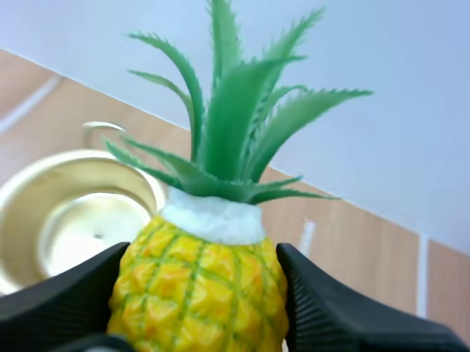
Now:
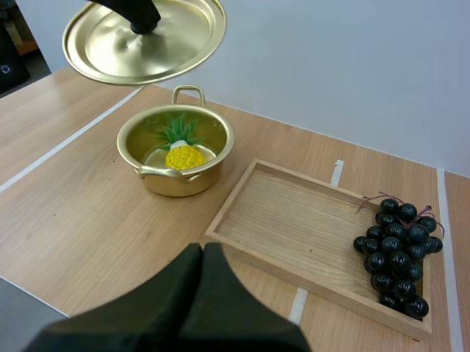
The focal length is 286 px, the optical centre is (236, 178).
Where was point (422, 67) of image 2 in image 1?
[436, 139]
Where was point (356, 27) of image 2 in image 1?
[358, 73]
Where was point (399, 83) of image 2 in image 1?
[401, 149]
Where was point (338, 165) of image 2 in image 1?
[308, 230]
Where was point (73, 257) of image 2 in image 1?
out of view
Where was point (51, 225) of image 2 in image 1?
out of view
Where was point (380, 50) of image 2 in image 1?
[385, 108]
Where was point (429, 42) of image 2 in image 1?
[455, 114]
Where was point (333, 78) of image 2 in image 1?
[315, 125]
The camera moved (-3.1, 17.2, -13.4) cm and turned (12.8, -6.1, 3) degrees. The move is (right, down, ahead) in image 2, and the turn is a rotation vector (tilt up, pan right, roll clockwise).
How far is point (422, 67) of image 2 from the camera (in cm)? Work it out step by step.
Match in image 1: (436, 139)
Lens distortion: small
With the camera's turn undone = (436, 139) rotated by (-12.8, 6.1, -3) degrees = (482, 191)
Disparity in y = 191 - 67 = 124 px
Pixels from centre = 191 - 178 = 13 px
Depth = (focal length × move down - pixels from centre × move ahead) / disparity = (286 × 17.2 - 13 × (-13.4)) / 124 = (4919.2 - (-174.2)) / 124 = 5093.4 / 124 = 41.1 cm
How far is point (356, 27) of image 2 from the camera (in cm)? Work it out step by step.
Match in image 1: (358, 73)
Lens distortion: small
With the camera's turn undone = (358, 73) rotated by (-12.8, 6.1, -3) degrees = (383, 131)
Disparity in y = 131 - 27 = 104 px
Pixels from centre = 131 - 178 = -47 px
Depth = (focal length × move down - pixels from centre × move ahead) / disparity = (286 × 17.2 - (-47) × (-13.4)) / 104 = (4919.2 - 629.8) / 104 = 4289.4 / 104 = 41.2 cm
